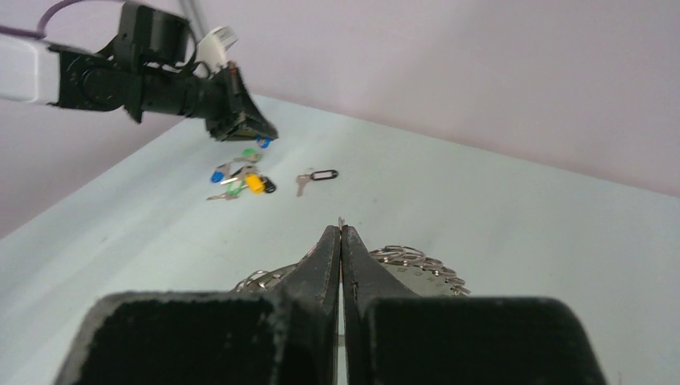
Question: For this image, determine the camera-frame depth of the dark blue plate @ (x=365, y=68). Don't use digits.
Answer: Can't see any dark blue plate.

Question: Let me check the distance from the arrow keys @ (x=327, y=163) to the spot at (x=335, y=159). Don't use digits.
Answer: Arrow keys not found.

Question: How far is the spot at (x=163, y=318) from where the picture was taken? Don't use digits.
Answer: Three centimetres.

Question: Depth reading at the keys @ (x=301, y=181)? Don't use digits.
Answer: Sixty centimetres.

